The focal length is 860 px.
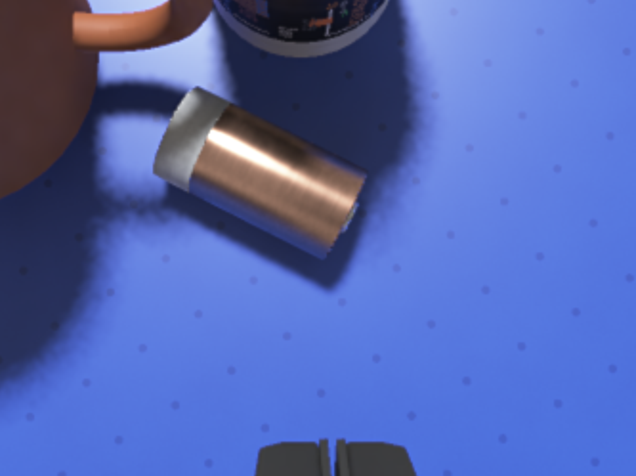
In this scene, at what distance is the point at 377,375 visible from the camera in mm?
234

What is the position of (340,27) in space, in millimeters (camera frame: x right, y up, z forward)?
(6, 53, 215)

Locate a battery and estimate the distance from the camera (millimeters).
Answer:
(258, 173), 209 millimeters

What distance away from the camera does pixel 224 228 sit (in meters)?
0.23

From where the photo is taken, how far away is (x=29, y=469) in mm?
229

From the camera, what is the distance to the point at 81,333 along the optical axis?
0.23 metres

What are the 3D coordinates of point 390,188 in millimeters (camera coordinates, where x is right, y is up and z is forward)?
(20, 14, 236)

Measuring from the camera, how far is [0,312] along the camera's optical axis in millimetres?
231

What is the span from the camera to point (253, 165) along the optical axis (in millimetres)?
209

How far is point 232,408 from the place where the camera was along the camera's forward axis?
0.761 feet

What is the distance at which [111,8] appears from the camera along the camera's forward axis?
236 millimetres
